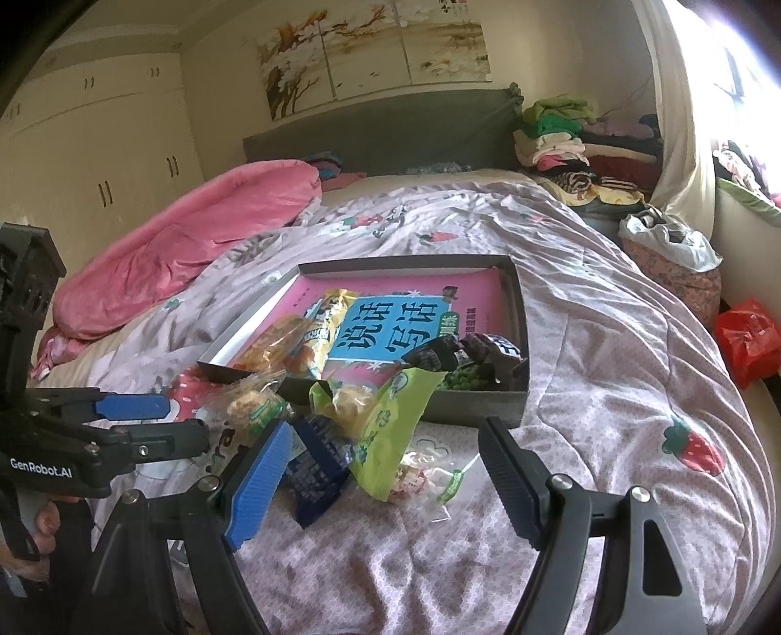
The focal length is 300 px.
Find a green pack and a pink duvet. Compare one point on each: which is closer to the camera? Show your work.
Green pack: at (402, 400), depth ≈ 15.7 cm
Pink duvet: at (161, 256), depth ≈ 59.4 cm
Depths: 15.7 < 59.4
Answer: green pack
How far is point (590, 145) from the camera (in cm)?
107.3
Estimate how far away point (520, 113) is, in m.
1.421
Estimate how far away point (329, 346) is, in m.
0.270
